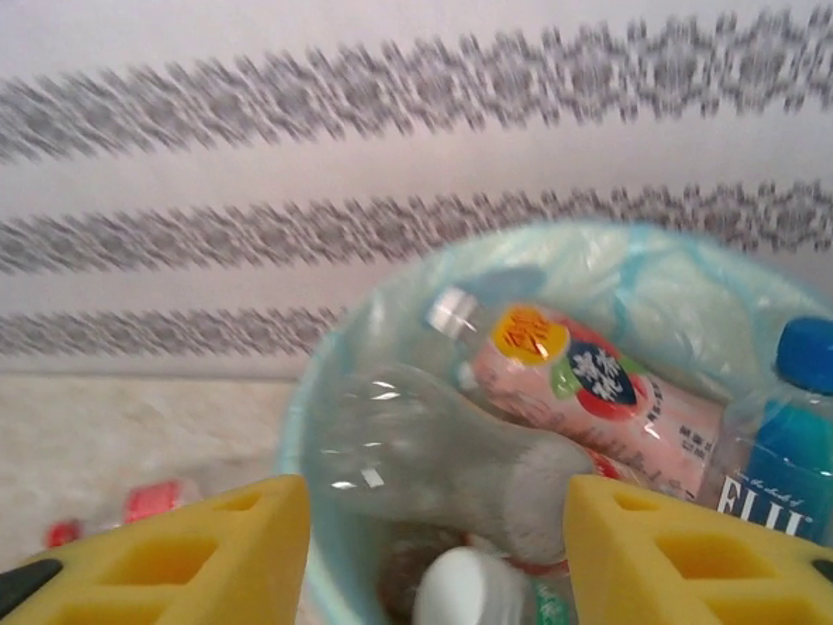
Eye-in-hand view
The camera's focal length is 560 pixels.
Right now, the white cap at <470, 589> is 0.136 m from the gripper tips.
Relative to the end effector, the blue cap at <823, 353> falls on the right.
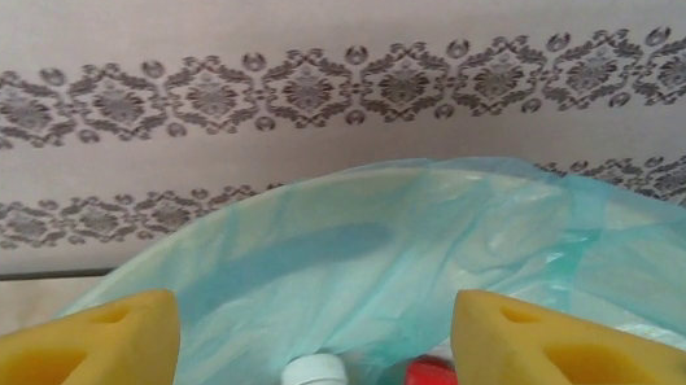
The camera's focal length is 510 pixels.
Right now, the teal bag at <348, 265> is 0.108 m from the gripper tips.
